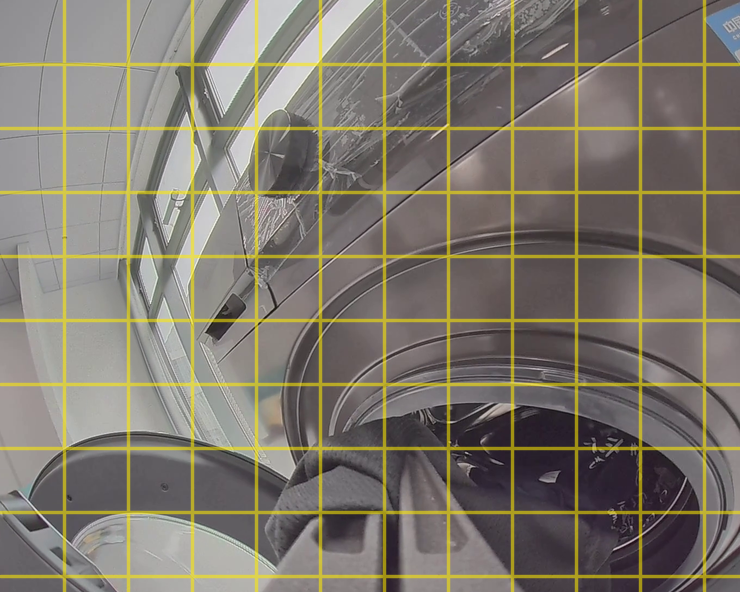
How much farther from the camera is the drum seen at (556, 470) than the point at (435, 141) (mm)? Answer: The gap is 247 mm.
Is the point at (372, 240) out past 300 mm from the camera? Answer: Nope.
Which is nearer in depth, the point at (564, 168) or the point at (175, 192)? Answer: Going with the point at (564, 168).
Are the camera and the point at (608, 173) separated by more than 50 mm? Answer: Yep.
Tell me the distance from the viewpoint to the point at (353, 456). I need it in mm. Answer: About 70 mm.
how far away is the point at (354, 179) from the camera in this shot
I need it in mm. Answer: Around 150 mm.
